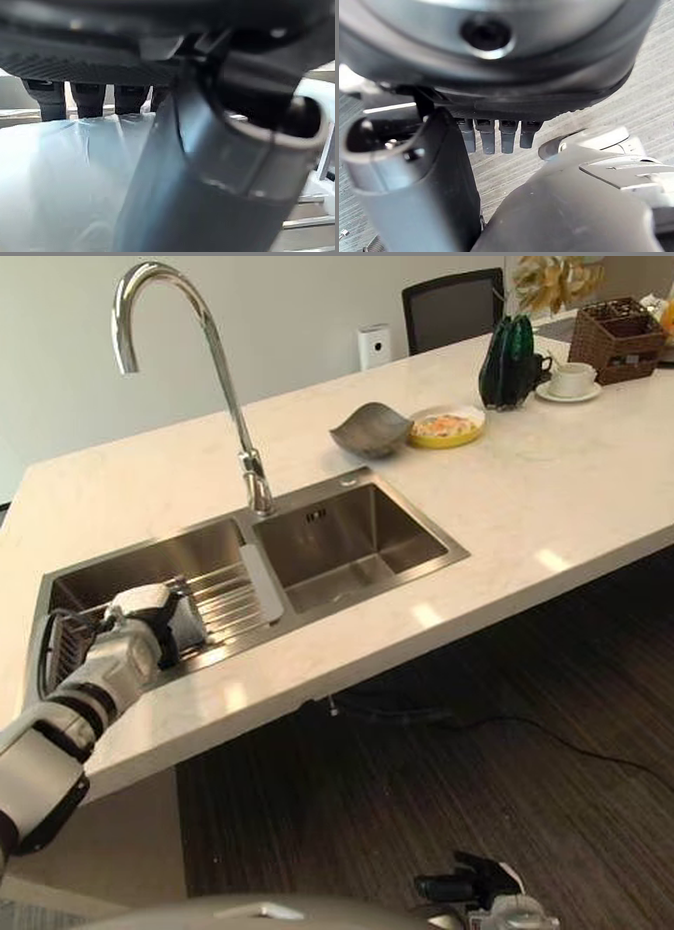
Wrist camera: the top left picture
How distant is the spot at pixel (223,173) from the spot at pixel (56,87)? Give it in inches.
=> approximately 3.2 inches
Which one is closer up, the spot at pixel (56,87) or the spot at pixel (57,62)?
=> the spot at pixel (57,62)
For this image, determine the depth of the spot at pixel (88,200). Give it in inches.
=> approximately 3.6 inches
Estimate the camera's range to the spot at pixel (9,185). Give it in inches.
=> approximately 3.6 inches
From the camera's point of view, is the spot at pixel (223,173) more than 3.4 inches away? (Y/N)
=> N
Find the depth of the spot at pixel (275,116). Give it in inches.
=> approximately 2.4 inches
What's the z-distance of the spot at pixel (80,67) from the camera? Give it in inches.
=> approximately 2.9 inches
